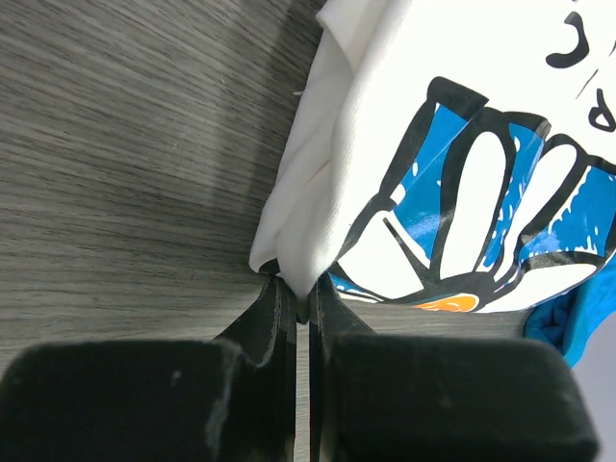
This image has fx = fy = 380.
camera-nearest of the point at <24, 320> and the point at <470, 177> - The point at <24, 320>
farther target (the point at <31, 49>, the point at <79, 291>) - The point at <79, 291>
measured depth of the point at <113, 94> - 9.5 centimetres
